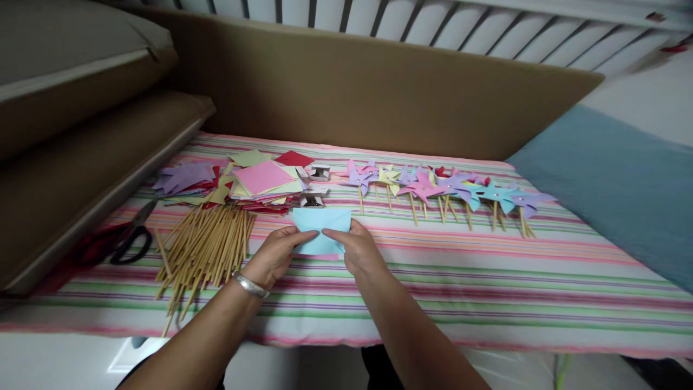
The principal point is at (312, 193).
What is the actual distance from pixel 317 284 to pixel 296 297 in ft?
0.14

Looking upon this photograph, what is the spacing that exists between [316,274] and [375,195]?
0.972 feet

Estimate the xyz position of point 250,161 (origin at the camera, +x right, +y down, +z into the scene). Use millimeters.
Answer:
(-183, -128, 504)

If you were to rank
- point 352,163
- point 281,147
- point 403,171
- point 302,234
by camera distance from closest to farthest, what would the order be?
point 302,234
point 403,171
point 352,163
point 281,147

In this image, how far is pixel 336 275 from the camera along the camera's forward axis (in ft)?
1.01

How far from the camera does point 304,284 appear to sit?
0.951 feet

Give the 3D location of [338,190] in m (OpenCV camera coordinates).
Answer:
(0.073, -0.012, 0.466)

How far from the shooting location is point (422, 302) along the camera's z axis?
279mm

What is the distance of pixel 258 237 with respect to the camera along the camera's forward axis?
1.108 ft

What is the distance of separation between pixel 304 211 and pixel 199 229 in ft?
0.71

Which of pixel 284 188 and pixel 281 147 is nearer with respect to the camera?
pixel 284 188

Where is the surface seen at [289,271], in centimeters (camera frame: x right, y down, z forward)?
(-4.0, 18.4, 30.3)

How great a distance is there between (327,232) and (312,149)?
0.46 m

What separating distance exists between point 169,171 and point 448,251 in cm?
68.6

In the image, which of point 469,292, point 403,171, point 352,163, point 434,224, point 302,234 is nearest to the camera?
point 302,234

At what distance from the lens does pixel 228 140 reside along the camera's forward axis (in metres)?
0.60

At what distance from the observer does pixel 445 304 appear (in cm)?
28.1

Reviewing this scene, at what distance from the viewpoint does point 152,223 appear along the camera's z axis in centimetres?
33.9

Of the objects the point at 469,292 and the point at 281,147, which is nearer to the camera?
the point at 469,292

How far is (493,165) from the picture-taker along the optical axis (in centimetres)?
67.6

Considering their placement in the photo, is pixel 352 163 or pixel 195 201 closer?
pixel 195 201

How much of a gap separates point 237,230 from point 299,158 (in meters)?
0.35

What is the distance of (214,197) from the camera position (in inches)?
15.44
